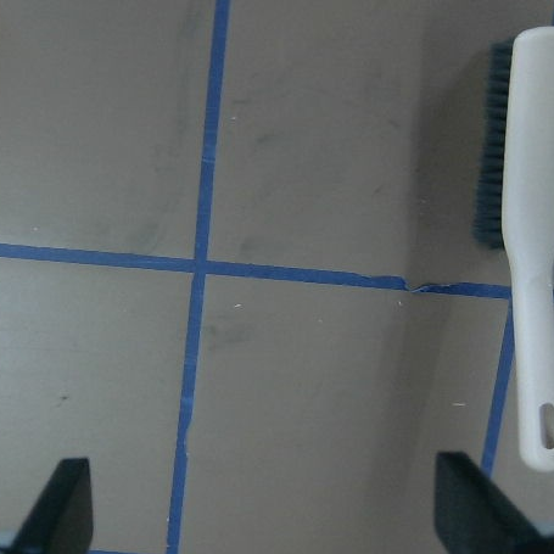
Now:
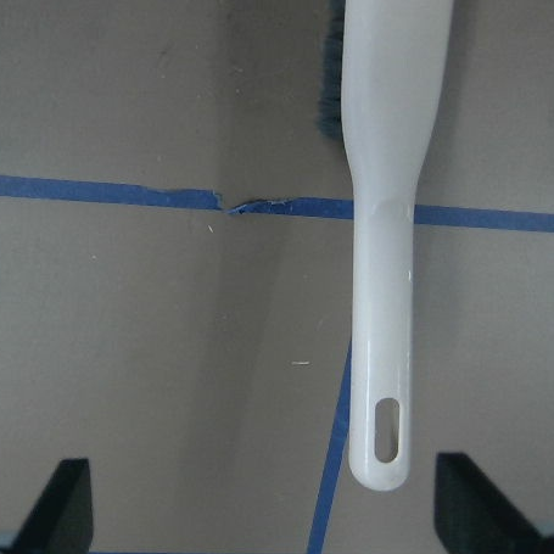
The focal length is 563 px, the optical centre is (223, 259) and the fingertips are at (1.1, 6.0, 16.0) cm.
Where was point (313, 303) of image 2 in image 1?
[468, 358]
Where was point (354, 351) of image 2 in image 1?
[519, 374]
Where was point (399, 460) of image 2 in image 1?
out of view
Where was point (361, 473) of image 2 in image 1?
[531, 457]
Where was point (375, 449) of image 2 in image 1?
[541, 440]
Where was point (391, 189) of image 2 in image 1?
[538, 266]
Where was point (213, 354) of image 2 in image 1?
[396, 395]
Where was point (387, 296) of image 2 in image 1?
[541, 336]
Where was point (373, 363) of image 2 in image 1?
[535, 379]
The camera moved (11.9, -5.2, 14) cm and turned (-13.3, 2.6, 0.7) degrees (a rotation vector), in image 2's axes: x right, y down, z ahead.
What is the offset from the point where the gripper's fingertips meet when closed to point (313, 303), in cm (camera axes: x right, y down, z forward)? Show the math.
Same point in image 1: (468, 358)
Lens distortion: small
Corrected for the turn = (468, 358) rotated by (13.3, -2.6, -0.7) degrees = (436, 223)
Parallax in x = 436 - 313 = 123 px
Pixels from centre = 436 - 223 = 213 px
Depth = (focal length * move right - pixels from centre * move ahead) / parallax = (563 * 11.9 - 213 * 14) / 123 = (6699.7 - 2982) / 123 = 3717.7 / 123 = 30.2 cm
Right of the camera = (x - centre x) * depth / focal length = (313 - 223) * 30.2 / 563 = 4.8 cm
Down from the camera = (y - centre y) * depth / focal length = (303 - 259) * 30.2 / 563 = 2.4 cm
Offset = (right, down, depth) - fingertips = (4.8, 2.4, 30.2) - (1.1, 6.0, 16.0) = (3.7, -3.6, 14.2) cm
Is that point where the fingertips would close? no
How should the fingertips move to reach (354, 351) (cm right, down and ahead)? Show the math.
Same point in image 1: (519, 374)
Lens distortion: small
Corrected for the turn = (519, 374) rotated by (13.3, -2.6, -0.7) degrees = (482, 237)
Parallax in x = 482 - 354 = 128 px
Pixels from centre = 482 - 223 = 259 px
Depth = (focal length * move right - pixels from centre * move ahead) / parallax = (563 * 11.9 - 259 * 14) / 128 = (6699.7 - 3626) / 128 = 3073.7 / 128 = 24.0 cm
Right of the camera = (x - centre x) * depth / focal length = (354 - 223) * 24.0 / 563 = 5.6 cm
Down from the camera = (y - centre y) * depth / focal length = (351 - 259) * 24.0 / 563 = 3.9 cm
Offset = (right, down, depth) - fingertips = (5.6, 3.9, 24.0) - (1.1, 6.0, 16.0) = (4.5, -2.1, 8.0) cm
Is that point where the fingertips would close? no
